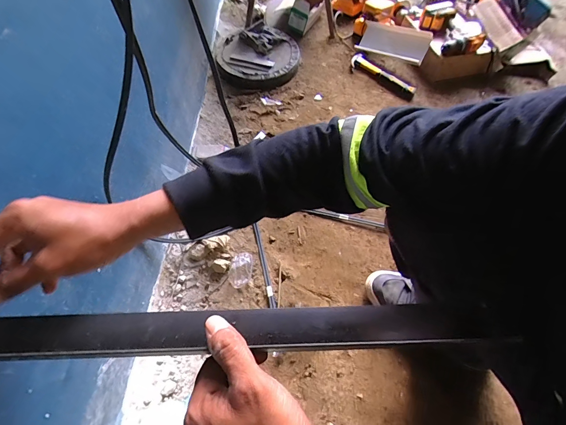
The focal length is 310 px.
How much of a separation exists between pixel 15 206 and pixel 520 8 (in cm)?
159.1

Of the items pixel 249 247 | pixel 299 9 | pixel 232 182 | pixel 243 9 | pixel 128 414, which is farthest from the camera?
pixel 243 9

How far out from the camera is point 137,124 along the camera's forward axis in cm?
61.0

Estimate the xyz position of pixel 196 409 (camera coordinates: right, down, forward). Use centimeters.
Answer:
(-6.1, 13.7, 21.7)

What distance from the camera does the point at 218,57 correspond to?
1.08 m

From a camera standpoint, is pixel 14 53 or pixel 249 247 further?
pixel 249 247

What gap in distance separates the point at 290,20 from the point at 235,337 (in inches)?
48.09

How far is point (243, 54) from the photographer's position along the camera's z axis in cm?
109.9

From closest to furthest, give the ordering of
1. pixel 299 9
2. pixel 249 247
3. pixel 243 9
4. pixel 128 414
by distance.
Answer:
1. pixel 128 414
2. pixel 249 247
3. pixel 299 9
4. pixel 243 9

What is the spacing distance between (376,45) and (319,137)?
0.95 m

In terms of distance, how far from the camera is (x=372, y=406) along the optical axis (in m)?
0.60

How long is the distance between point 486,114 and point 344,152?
128mm

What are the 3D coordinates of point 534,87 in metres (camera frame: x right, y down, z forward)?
(0.934, -0.463, 1.155)

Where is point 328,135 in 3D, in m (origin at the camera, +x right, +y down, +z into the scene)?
(0.049, -0.084, 0.341)

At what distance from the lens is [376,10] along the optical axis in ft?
3.53

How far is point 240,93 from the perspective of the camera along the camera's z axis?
1.07 metres

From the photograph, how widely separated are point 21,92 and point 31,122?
0.03m

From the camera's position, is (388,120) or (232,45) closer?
(388,120)

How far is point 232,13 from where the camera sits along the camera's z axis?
4.168 feet

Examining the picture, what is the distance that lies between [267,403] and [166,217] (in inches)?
7.26

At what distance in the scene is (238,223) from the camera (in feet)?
1.17

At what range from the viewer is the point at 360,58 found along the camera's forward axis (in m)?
1.10

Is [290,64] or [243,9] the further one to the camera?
[243,9]
